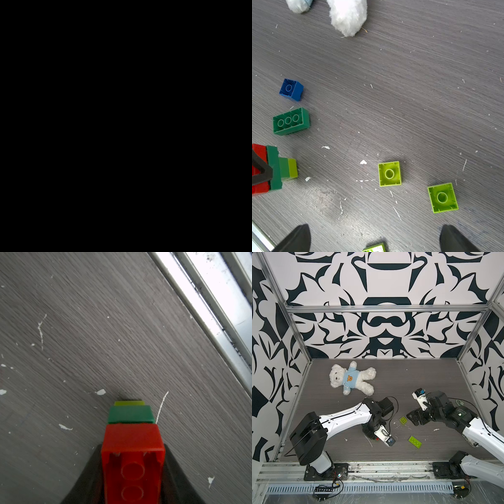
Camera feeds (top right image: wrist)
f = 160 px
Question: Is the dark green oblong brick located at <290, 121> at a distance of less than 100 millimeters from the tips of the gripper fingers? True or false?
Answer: False

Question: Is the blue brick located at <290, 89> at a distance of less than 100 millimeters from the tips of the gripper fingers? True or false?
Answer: False

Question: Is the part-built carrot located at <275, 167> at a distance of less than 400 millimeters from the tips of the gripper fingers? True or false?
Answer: True

